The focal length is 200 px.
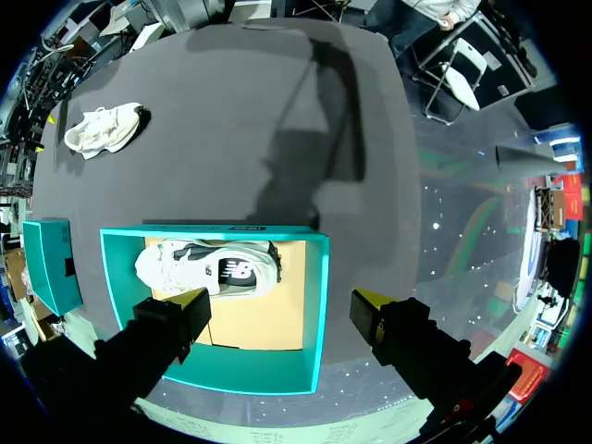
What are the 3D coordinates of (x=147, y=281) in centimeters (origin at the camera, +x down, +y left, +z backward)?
(11.4, 26.7, -28.6)

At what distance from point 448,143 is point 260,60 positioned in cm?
171.3

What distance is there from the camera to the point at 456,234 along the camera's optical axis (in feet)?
4.013

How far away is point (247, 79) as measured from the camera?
0.354m

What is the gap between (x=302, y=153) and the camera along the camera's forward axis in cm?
37.2

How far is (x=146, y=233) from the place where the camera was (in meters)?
0.223

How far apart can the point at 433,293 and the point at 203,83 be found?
189.9 cm

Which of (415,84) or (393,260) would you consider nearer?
(393,260)

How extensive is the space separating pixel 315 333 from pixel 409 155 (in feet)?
1.413

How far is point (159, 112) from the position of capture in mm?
343

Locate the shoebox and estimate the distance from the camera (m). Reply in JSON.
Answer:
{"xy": [319, 306], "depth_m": 0.250}

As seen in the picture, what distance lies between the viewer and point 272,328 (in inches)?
14.79

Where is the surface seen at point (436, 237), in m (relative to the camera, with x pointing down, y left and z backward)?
(0.123, -1.135, -1.201)

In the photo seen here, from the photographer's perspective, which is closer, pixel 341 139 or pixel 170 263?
pixel 170 263

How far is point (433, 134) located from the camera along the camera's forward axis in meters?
1.174

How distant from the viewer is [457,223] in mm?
1221

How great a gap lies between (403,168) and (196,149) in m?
0.461

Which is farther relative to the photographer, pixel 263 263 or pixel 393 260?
pixel 393 260
